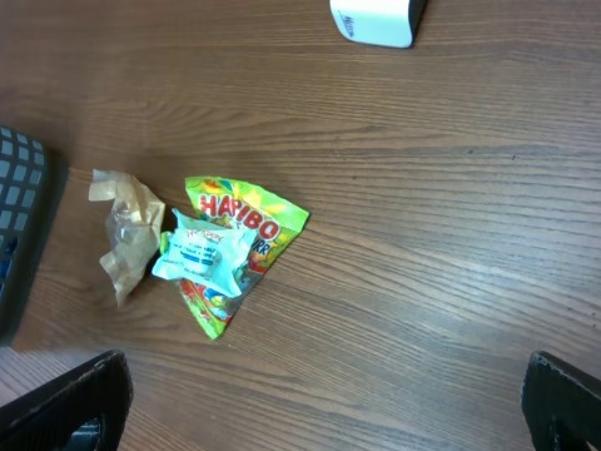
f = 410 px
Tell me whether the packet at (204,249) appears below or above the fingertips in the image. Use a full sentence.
The packet at (204,249) appears above the fingertips in the image.
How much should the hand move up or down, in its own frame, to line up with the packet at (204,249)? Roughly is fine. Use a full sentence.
The up/down offset of the packet at (204,249) from the tool axis, in the gripper's frame, is 12 cm down.
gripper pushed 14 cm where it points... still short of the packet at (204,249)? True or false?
true
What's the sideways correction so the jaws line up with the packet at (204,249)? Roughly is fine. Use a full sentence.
The TCP must translate sideways to align with the packet at (204,249), by 12 cm left.
